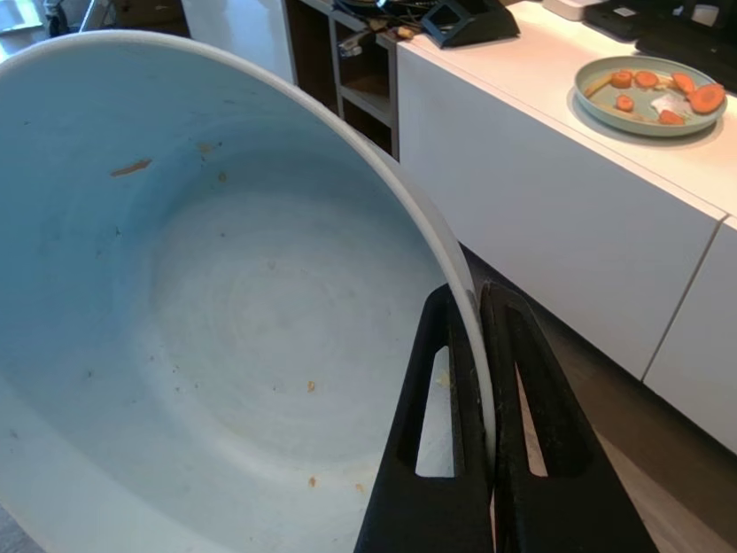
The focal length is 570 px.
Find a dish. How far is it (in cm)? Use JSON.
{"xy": [658, 83], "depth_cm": 78.7}
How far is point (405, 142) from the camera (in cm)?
105.3
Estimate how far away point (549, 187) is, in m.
0.80
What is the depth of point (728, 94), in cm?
79.2
